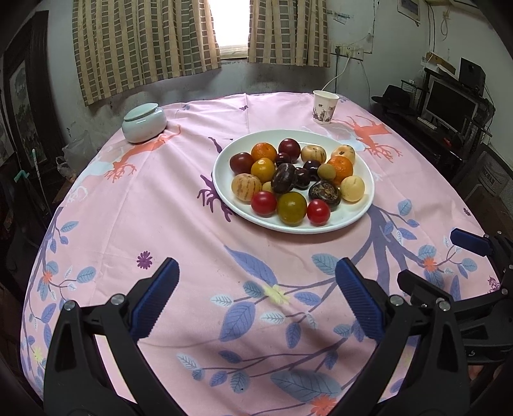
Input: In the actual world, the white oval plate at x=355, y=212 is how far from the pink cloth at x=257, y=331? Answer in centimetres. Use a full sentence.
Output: The straight-line distance between the white oval plate at x=355, y=212 and the pink cloth at x=257, y=331 is 19.0 centimetres.
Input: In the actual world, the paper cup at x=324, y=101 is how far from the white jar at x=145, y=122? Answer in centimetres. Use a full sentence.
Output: The straight-line distance between the paper cup at x=324, y=101 and the white jar at x=145, y=122 is 47.1 centimetres.
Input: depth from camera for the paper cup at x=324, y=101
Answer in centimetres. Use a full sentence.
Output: The paper cup at x=324, y=101 sits 43.2 centimetres from the camera.
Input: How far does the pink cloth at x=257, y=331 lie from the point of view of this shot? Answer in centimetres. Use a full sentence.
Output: In camera coordinates, the pink cloth at x=257, y=331 has a depth of 16.3 centimetres.
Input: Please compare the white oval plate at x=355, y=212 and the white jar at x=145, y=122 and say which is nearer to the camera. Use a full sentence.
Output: From the camera's viewpoint, the closer of the white oval plate at x=355, y=212 and the white jar at x=145, y=122 is the white oval plate.
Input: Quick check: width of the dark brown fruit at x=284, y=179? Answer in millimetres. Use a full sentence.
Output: The dark brown fruit at x=284, y=179 is approximately 30 millimetres in width.
